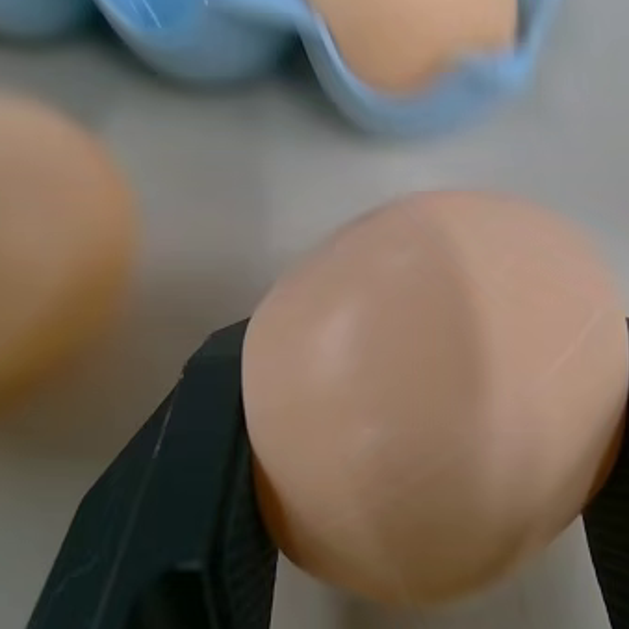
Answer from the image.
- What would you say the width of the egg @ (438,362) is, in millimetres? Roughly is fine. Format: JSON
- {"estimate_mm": 38}
